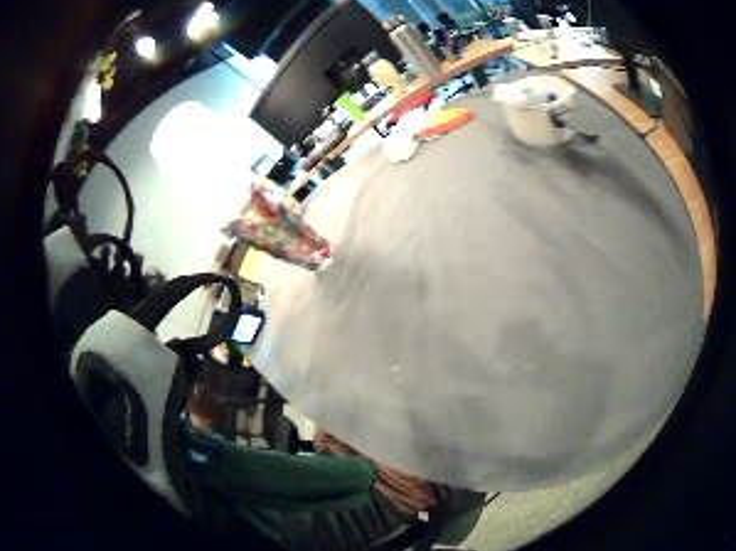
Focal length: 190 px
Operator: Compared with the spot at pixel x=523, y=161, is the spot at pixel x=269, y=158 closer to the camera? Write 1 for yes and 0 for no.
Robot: 0
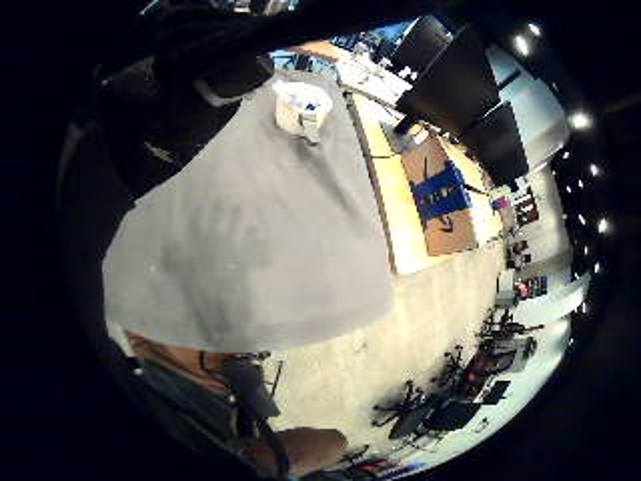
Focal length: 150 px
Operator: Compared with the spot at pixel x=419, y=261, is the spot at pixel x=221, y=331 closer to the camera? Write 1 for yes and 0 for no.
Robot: 1
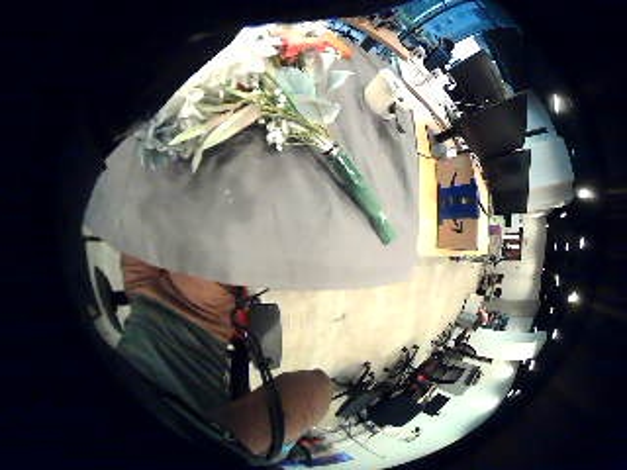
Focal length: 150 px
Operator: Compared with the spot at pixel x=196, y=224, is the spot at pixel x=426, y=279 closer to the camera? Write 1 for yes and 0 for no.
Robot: 0
